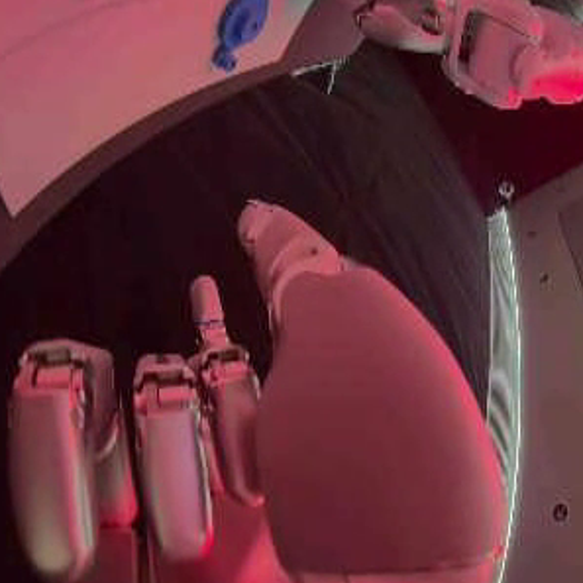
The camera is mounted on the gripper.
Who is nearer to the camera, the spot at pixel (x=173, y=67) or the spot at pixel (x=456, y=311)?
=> The spot at pixel (x=173, y=67).
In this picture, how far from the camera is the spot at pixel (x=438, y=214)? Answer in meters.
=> 1.60 metres.
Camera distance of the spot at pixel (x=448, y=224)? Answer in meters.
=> 1.69 metres.
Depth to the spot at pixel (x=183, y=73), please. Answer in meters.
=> 0.22 metres.
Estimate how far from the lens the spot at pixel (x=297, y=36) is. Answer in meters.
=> 0.35 metres.
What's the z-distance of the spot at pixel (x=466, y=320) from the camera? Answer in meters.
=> 1.57 metres.
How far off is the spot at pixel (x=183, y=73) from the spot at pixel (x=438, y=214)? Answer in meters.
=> 1.78 metres.
